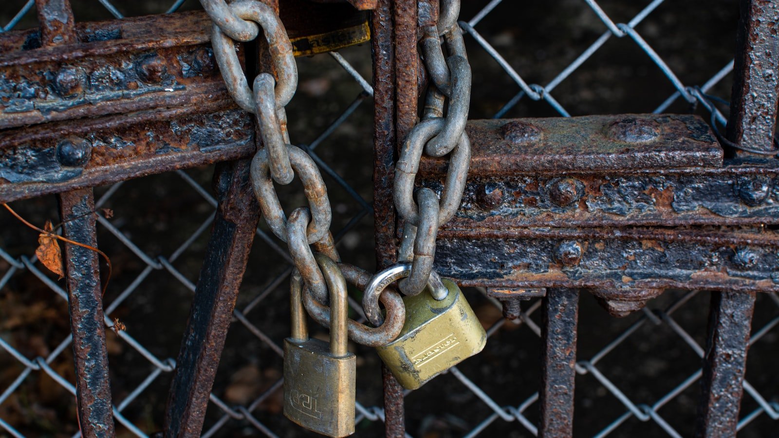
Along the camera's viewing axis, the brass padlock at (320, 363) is 56.1 cm out.
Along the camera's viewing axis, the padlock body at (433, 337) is 56.0 cm out.
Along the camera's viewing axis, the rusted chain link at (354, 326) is 55.6 cm out.
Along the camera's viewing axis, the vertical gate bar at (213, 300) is 60.0 cm out.
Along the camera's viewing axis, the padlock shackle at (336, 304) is 54.3 cm out.
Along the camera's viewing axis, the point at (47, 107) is 52.1 cm out.
